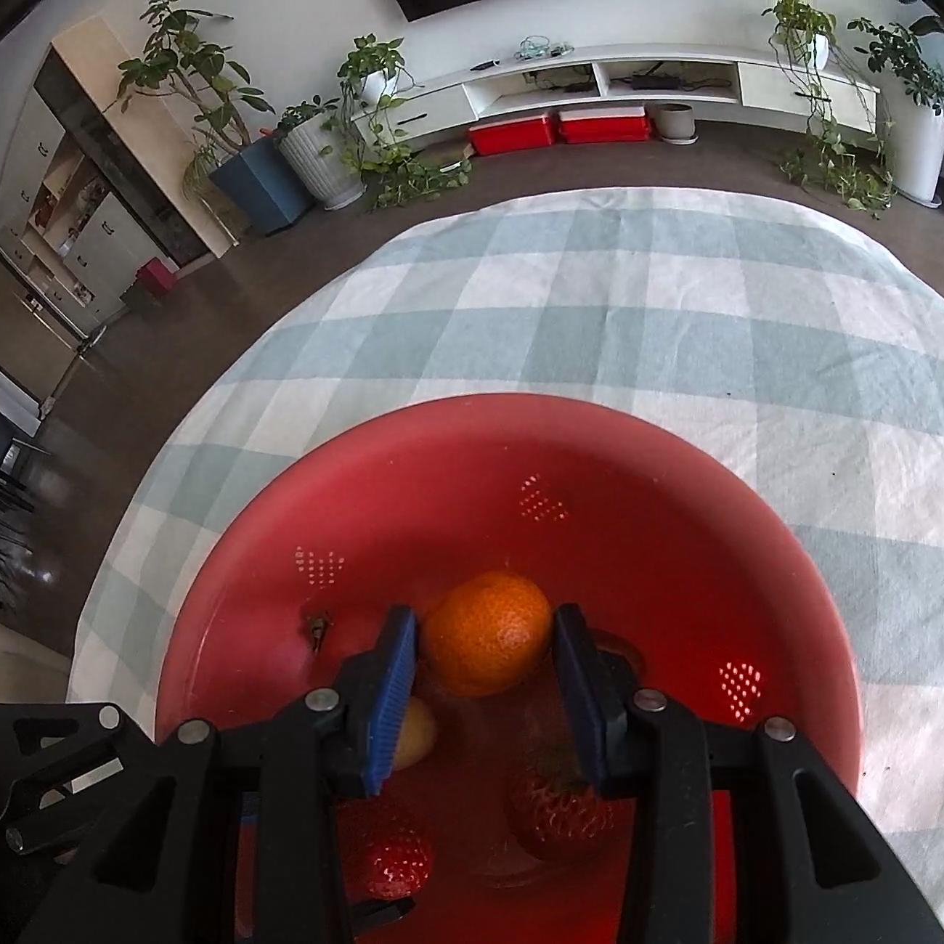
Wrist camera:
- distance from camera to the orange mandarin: 4 in
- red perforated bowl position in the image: column 807, row 581
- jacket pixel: no jacket in this image
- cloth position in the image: column 699, row 306
